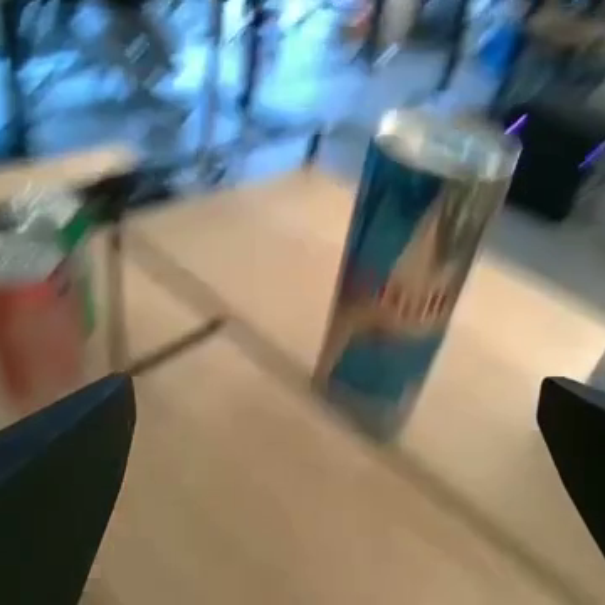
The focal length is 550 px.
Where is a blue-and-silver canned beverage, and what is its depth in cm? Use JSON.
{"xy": [441, 162], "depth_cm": 18.8}
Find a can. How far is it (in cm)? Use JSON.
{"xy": [17, 269], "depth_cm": 35.4}
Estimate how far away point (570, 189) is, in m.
2.588
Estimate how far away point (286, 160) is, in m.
2.846
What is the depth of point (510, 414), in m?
0.279
